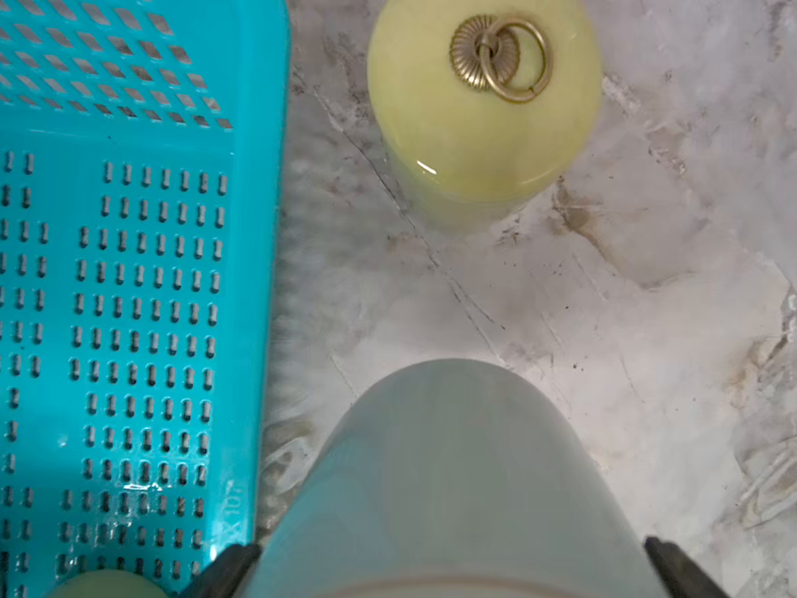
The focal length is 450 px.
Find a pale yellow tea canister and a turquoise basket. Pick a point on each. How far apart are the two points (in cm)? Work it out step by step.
Pale yellow tea canister: at (484, 65), depth ≈ 13.5 cm
Turquoise basket: at (56, 65), depth ≈ 17.9 cm
Difference across the image ≈ 16.9 cm
Depth difference = 17.9 − 13.5 = 4.4 cm
Distance = √(difference across the image² + depth difference²) = √(16.9² + 4.4²) = 17.5 cm
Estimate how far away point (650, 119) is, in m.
0.243
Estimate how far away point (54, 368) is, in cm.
22.0
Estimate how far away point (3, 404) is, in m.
0.219
